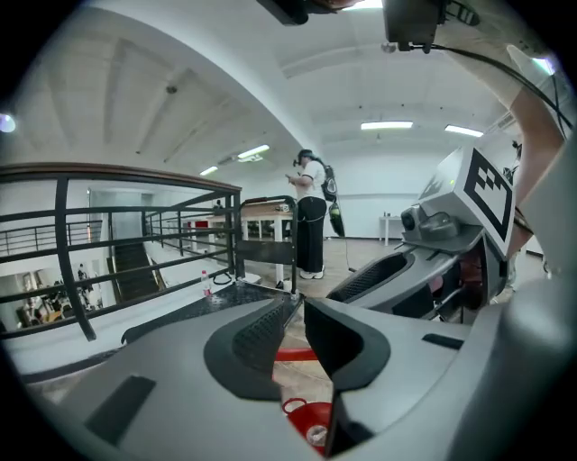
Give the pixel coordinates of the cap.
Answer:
[316,436]

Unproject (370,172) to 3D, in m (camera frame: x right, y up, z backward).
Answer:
(2.460, 1.886, -3.860)

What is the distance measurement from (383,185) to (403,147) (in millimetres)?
1505

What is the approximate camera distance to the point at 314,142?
3203mm

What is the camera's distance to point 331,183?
139.1 cm

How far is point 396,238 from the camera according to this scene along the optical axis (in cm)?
375.4

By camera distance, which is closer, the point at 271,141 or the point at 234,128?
the point at 234,128

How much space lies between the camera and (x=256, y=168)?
5.330 m

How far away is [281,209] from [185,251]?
191.5cm

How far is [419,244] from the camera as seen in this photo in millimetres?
108

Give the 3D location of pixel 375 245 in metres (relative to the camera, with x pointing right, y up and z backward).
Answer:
(2.117, -0.374, -3.255)

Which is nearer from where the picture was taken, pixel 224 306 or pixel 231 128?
pixel 224 306

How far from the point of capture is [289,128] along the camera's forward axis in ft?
6.464

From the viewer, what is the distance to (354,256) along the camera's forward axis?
239.4 centimetres

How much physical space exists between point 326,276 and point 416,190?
4.326m

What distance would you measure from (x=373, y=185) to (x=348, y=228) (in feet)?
5.375

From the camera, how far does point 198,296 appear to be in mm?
827

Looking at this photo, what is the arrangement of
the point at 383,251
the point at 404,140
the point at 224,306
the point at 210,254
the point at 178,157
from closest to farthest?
the point at 224,306 → the point at 210,254 → the point at 383,251 → the point at 404,140 → the point at 178,157
